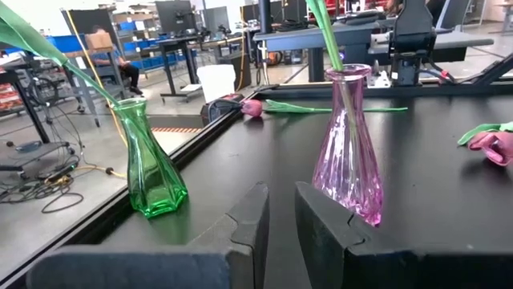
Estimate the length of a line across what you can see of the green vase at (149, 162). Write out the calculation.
Actual span ≈ 13.1 cm
Endpoints: (132, 99), (163, 212)
Span in pixels = √((163 - 132)² + (212 - 99)²) = 117 px
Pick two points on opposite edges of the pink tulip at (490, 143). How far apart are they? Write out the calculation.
Actual span ≈ 3.3 cm
Endpoints: (490, 132), (490, 160)
Span in pixels = 160 - 132 = 28 px
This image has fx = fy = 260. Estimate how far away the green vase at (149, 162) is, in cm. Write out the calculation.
Distance = focal length · actual span / span in pixels = 260 · 13.1 / 117 = 29.1 cm
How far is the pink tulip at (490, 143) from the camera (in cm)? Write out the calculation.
Distance = focal length · actual span / span in pixels = 260 · 3.3 / 28 = 30.6 cm
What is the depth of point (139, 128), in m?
0.277
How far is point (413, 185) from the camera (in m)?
0.294
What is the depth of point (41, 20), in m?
4.112
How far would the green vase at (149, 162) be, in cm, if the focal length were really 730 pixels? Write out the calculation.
Distance = focal length · actual span / span in pixels = 730 · 13.1 / 117 = 81.7 cm
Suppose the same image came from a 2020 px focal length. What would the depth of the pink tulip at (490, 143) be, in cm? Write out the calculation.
Distance = focal length · actual span / span in pixels = 2020 · 3.3 / 28 = 238.1 cm
